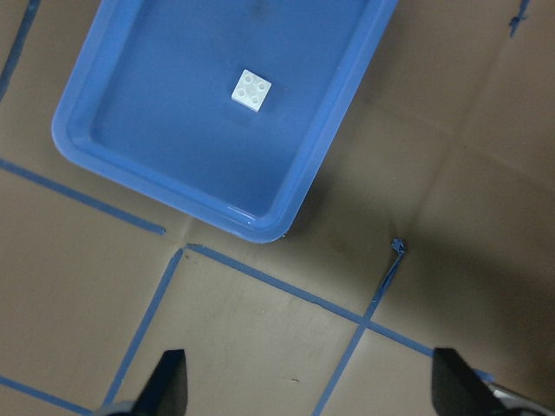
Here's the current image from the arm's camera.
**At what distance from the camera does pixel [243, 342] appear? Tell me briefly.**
From the viewpoint of this photo, pixel [243, 342] is 48.2 cm away.

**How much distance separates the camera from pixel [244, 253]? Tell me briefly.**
The camera sees pixel [244, 253] at a depth of 46.8 cm.

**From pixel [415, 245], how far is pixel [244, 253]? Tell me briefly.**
The real-world distance between pixel [415, 245] and pixel [244, 253] is approximately 20.6 cm.

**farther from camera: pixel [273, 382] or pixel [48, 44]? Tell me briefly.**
Ranking pixel [273, 382] and pixel [48, 44] by depth, the farther comes out as pixel [273, 382].

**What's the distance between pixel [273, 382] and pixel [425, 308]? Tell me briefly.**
Pixel [425, 308] lies at a distance from pixel [273, 382] of about 20.7 cm.

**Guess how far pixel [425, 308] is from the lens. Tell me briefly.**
Pixel [425, 308] is at a depth of 49.6 cm.

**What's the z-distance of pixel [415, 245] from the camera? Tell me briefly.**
Measured from the camera, pixel [415, 245] is 48.4 cm away.

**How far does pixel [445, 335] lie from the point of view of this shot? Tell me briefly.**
Along the camera's viewing axis, pixel [445, 335] is 50.3 cm out.

